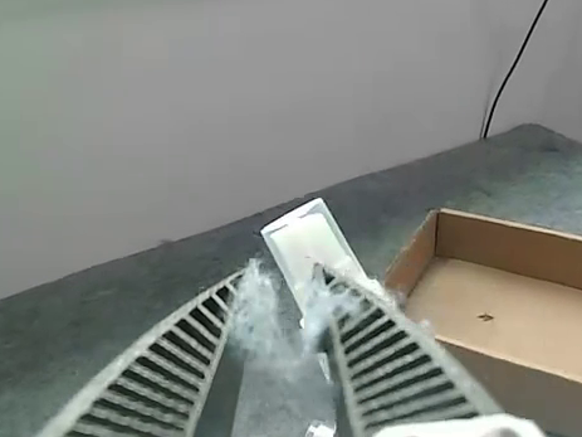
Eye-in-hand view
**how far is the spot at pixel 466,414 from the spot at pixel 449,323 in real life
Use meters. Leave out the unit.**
0.348

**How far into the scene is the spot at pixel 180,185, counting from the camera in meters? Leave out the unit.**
0.515

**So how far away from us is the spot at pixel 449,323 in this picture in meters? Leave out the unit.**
0.419

